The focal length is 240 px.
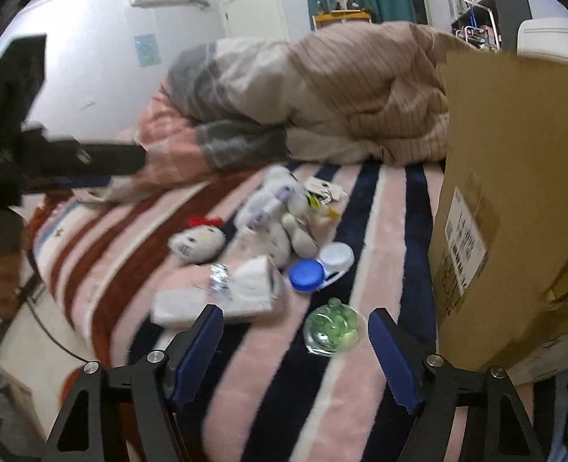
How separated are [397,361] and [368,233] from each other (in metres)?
0.179

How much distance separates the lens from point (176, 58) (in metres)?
0.453

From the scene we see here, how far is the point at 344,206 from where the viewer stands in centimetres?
28.7

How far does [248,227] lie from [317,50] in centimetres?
29.8

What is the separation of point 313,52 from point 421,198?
0.881 ft

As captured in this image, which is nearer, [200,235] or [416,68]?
[200,235]

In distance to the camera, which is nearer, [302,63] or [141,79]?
[302,63]

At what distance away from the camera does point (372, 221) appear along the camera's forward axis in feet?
0.830

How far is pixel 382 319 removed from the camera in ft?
0.310

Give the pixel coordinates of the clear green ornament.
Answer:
(333, 329)

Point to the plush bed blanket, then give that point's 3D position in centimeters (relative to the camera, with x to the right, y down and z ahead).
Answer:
(278, 411), at (-0.5, 11.4, 12.3)

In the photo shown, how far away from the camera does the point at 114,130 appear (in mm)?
1740

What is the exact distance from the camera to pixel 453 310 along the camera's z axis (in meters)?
0.118

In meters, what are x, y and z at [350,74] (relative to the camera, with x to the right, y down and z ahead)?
(0.093, -0.229, 0.289)

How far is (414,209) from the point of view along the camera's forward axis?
0.838 feet

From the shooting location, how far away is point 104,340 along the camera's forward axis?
0.604 feet

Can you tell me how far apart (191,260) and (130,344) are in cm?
10.5

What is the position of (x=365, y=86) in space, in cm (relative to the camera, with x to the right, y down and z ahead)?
(11.9, -21.8, 30.0)

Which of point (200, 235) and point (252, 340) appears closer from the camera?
point (252, 340)
